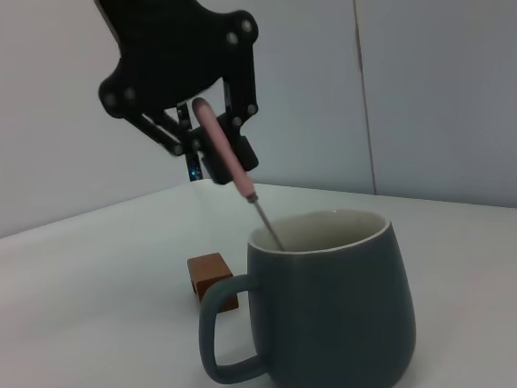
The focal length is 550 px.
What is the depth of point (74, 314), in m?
0.480
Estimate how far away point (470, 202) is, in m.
0.593
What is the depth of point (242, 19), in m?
0.307
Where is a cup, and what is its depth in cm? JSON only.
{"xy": [330, 300], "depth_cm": 27.2}
